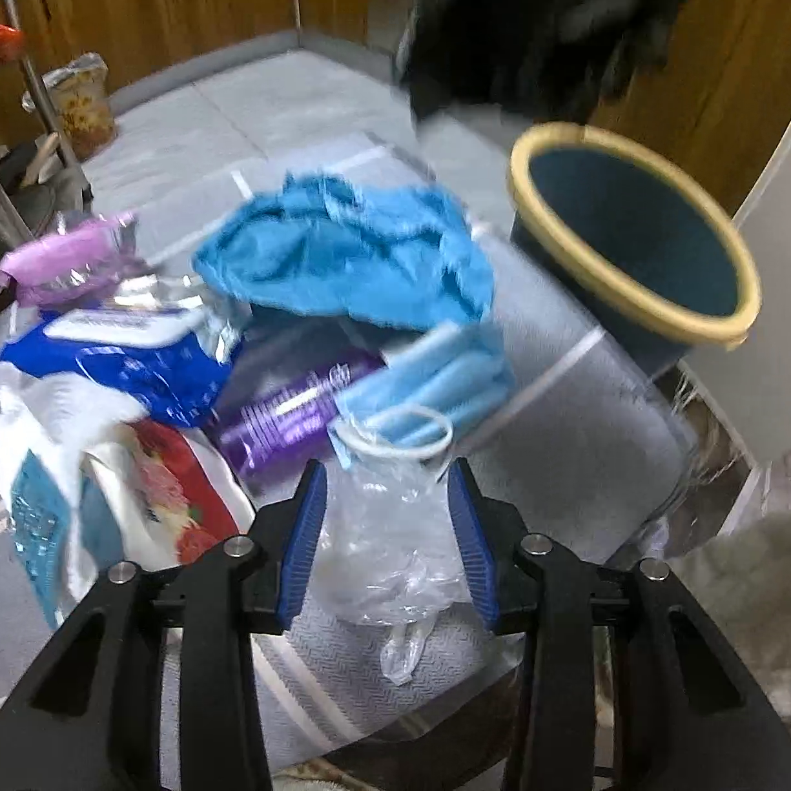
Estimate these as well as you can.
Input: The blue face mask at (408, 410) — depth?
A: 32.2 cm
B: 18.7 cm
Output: B: 18.7 cm
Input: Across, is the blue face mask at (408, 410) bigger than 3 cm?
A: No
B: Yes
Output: B: Yes
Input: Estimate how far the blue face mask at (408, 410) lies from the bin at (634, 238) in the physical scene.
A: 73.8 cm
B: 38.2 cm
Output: B: 38.2 cm
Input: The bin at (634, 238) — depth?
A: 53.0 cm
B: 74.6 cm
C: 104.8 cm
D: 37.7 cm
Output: D: 37.7 cm
